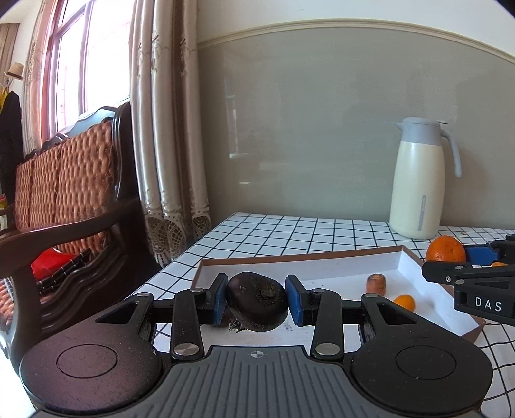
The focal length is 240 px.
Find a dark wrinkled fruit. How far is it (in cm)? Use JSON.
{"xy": [256, 299], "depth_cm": 12.4}
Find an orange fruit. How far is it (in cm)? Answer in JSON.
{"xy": [408, 301], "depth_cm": 25.4}
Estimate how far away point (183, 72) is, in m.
0.567
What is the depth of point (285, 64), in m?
0.566
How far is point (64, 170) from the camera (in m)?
0.803
